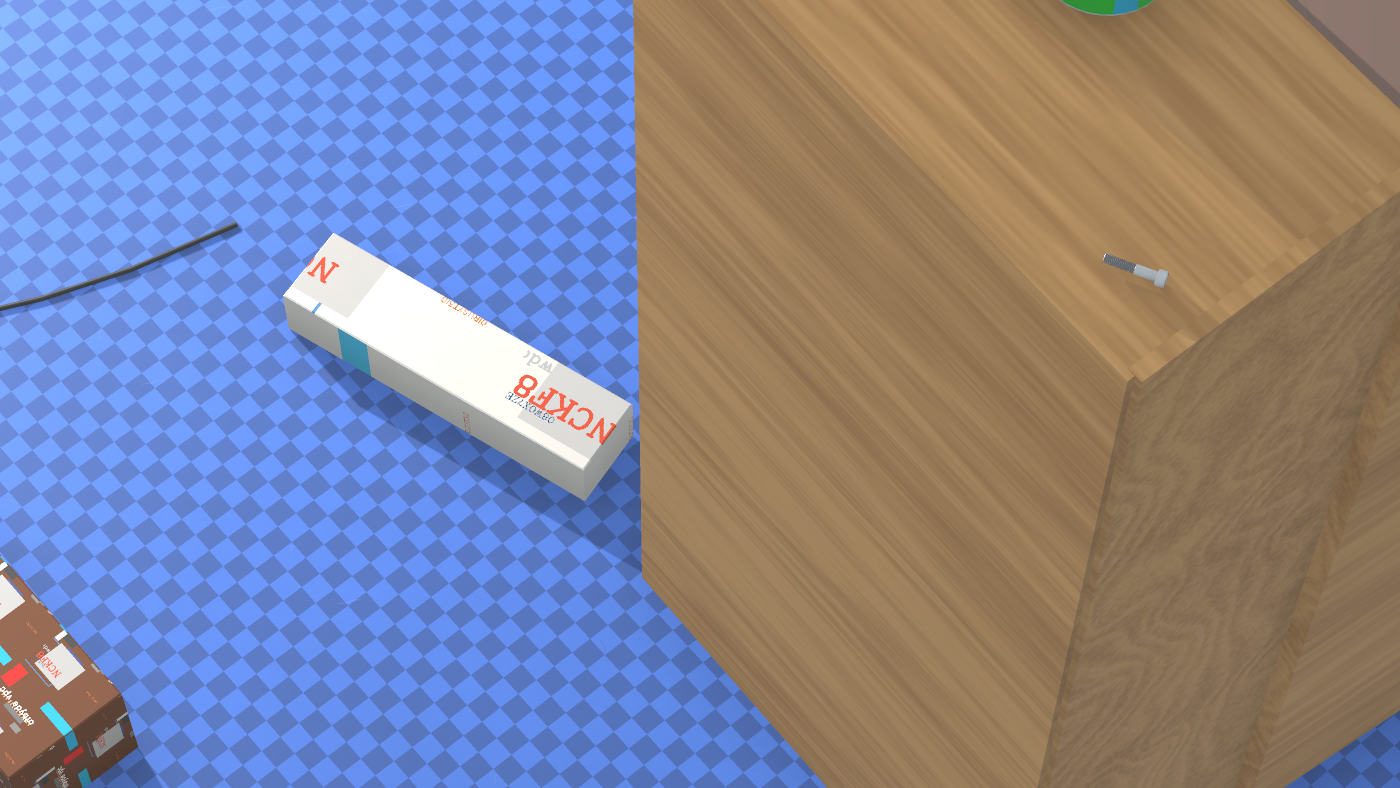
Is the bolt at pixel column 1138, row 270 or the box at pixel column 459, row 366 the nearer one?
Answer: The bolt.
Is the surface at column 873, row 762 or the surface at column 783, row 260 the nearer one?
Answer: The surface at column 783, row 260.
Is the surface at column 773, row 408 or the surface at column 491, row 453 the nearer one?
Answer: The surface at column 773, row 408.
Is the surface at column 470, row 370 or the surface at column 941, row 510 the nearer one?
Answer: The surface at column 941, row 510.
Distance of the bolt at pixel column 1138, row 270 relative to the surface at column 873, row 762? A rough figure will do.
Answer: Roughly 0.6 m.
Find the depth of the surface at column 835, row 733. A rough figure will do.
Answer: Roughly 1.9 m.
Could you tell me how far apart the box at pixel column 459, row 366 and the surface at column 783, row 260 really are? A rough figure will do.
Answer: Roughly 0.5 m.
